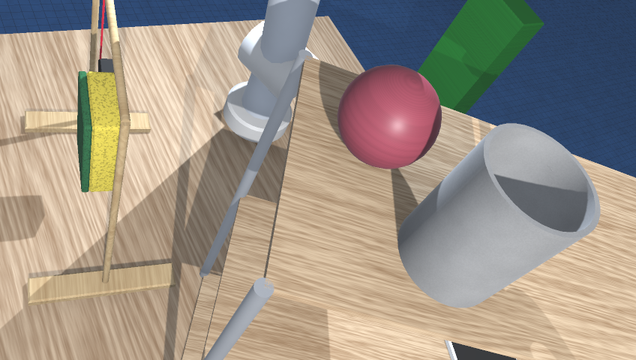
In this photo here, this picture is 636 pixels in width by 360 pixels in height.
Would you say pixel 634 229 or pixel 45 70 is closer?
pixel 634 229

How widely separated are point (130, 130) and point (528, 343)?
2.022 feet

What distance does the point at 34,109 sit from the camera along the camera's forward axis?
2.386 ft

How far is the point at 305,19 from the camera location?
657mm

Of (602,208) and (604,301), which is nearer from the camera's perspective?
(604,301)

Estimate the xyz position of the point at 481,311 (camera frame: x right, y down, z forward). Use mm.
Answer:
(97, 78, 315)

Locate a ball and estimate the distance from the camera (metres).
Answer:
(389, 116), 0.301 metres

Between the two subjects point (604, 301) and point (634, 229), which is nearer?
point (604, 301)

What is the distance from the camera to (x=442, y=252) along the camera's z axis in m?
0.284

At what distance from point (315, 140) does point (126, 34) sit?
0.645 m

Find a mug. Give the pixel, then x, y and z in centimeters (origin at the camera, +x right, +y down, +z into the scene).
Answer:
[487, 227], at (8.2, 2.3, 25.6)

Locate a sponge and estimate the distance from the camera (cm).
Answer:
(97, 130), 40.5 cm

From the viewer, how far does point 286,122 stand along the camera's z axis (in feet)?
2.746

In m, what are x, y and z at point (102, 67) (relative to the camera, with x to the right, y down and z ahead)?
(-0.228, -0.119, 0.558)

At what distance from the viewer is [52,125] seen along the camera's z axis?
2.327 feet

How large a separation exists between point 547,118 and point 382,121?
2.609m

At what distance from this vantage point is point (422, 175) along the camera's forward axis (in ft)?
1.190

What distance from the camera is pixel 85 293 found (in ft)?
1.983

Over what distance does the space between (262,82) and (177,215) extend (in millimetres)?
221

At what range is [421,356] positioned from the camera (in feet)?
1.652
